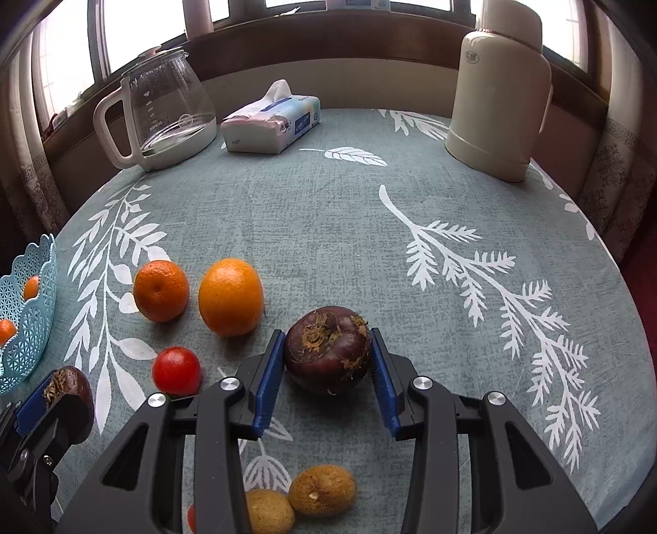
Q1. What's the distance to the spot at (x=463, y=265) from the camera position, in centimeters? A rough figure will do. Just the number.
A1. 16

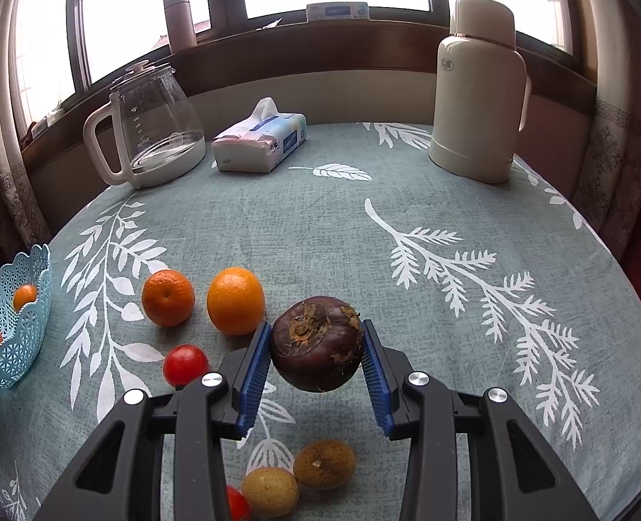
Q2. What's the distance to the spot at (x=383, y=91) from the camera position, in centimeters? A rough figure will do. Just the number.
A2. 48

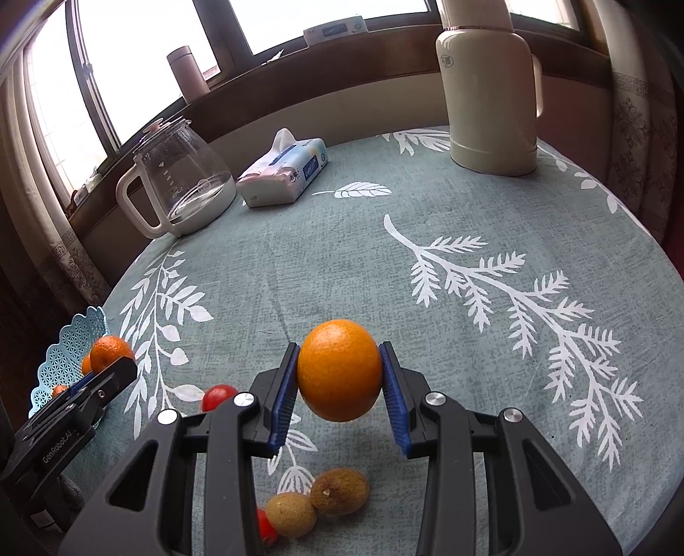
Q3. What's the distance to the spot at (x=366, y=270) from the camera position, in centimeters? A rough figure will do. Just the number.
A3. 21

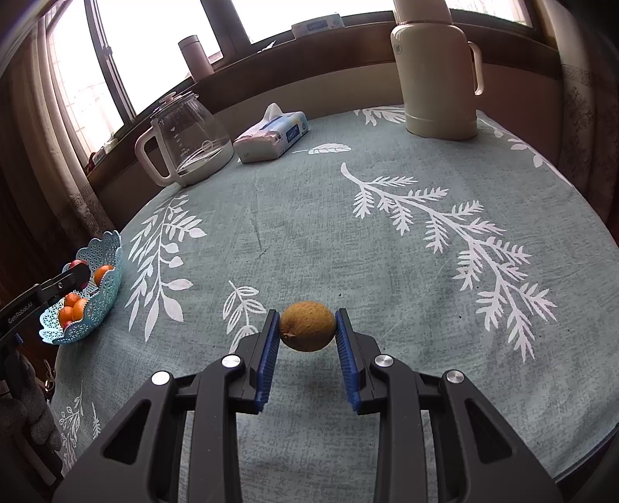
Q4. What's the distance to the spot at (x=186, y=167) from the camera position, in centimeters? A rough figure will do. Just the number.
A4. 45

